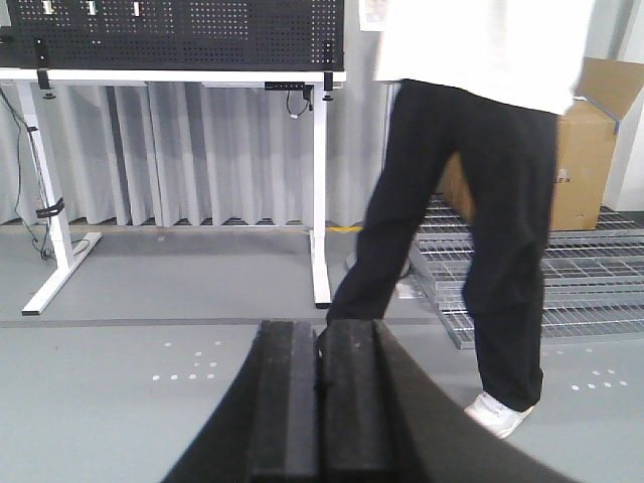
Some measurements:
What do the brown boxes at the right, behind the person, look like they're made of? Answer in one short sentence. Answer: They seem to be made of cardboard.
How far apart, point to point, are pixel <611, 233> and pixel <57, 233>, in m? Number only. Answer: 2.2
Compare the depth of pixel <583, 332> and pixel <487, 127>; which is closer to the camera? Answer: pixel <487, 127>
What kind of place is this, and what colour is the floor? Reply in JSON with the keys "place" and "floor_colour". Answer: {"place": "indoor room", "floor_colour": "grey"}
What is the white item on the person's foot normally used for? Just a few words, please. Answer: Protecting the foot while walking
If you measured straight from pixel <292, 298> to the person seen at <505, 211> with a ruler, what would you get, in m? Number only. Answer: 1.1
What is the distance between the camera and the person seen at <505, 211>, in m? Number only. Answer: 1.0
